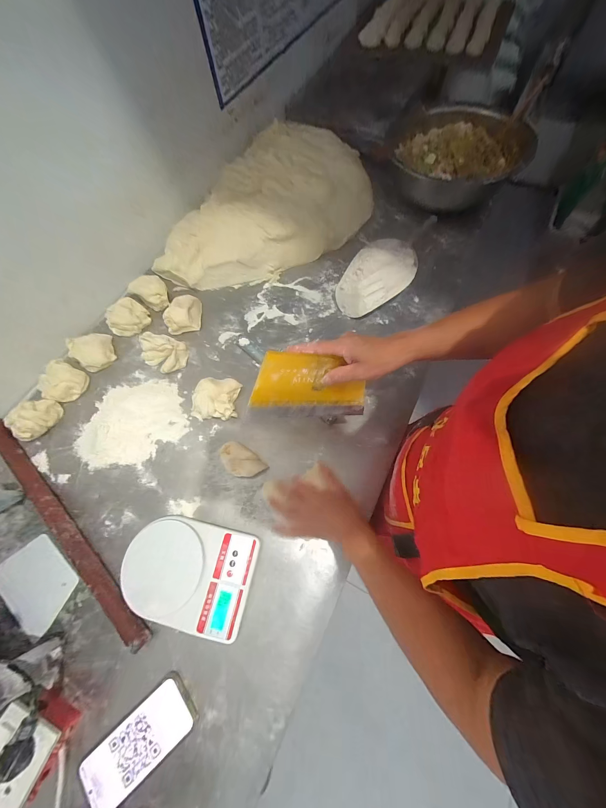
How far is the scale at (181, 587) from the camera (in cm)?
45.9
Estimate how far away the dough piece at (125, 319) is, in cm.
66.4
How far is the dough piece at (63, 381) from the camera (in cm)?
60.4
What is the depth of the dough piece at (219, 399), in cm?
57.4
